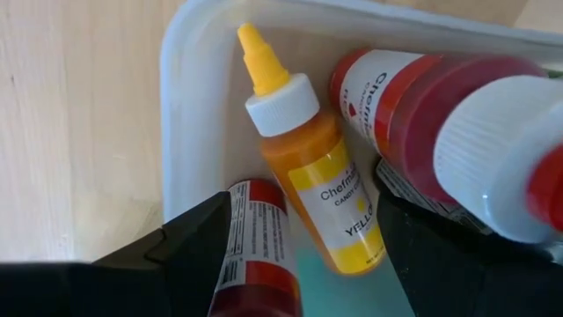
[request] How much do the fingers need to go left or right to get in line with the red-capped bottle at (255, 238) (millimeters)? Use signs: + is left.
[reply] 20
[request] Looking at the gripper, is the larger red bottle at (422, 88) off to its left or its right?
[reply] right
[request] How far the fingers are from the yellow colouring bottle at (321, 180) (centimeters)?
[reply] 1.2
